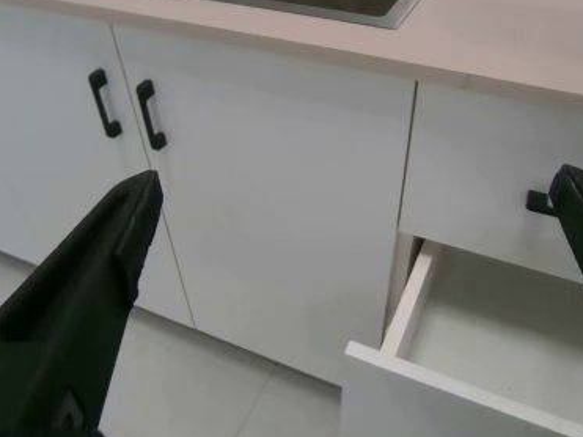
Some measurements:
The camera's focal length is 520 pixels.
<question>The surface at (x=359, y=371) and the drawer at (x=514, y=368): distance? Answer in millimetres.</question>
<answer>about 283 mm</answer>
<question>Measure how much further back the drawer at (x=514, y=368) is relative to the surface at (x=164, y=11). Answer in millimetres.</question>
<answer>about 88 mm</answer>
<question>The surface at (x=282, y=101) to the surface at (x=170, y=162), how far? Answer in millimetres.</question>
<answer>about 223 mm</answer>
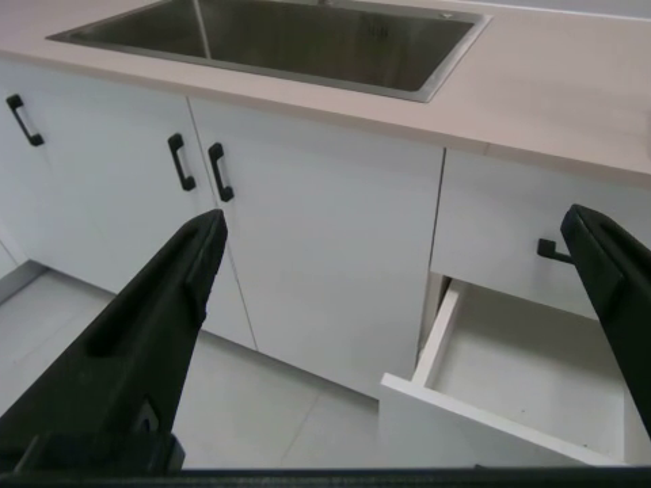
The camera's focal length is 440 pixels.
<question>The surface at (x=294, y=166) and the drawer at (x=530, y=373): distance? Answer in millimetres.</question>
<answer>about 492 mm</answer>
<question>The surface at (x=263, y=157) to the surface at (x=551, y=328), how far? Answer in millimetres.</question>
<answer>about 559 mm</answer>
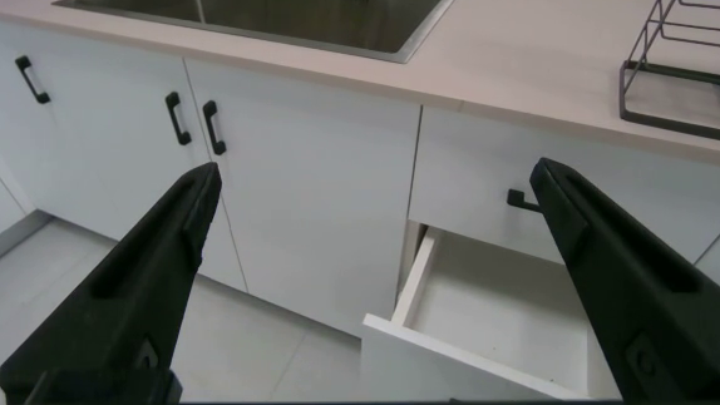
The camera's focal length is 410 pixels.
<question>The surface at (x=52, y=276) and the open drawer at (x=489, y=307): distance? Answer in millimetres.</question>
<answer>about 1147 mm</answer>
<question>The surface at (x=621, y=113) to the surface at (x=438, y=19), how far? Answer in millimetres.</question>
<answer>about 342 mm</answer>
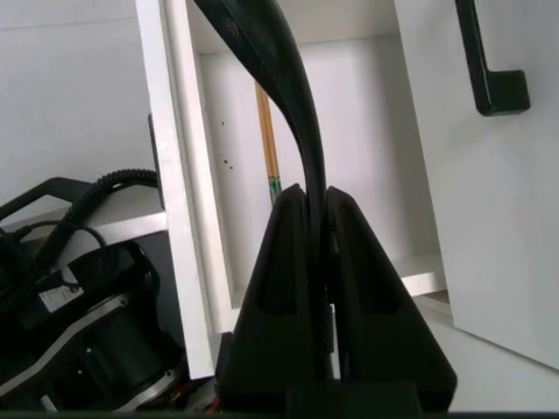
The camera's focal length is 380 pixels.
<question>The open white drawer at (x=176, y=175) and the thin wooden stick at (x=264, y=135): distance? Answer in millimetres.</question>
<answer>about 211 mm</answer>
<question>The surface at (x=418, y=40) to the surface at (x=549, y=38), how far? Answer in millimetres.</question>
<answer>about 112 mm</answer>
